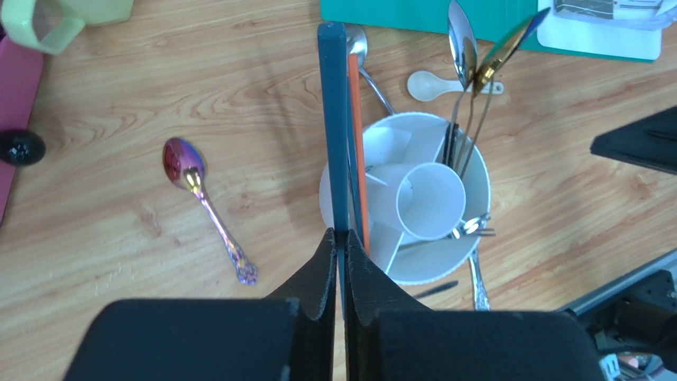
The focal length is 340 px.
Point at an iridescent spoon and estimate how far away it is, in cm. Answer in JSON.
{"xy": [207, 207], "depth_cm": 34.1}
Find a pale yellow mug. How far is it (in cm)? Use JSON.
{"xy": [64, 19], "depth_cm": 26.8}
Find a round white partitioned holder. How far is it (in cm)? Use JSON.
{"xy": [477, 191], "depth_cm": 33.0}
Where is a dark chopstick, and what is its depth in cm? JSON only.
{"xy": [332, 118], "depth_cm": 10.3}
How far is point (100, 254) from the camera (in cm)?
32.1
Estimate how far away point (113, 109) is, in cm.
31.8
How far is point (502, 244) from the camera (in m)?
0.439
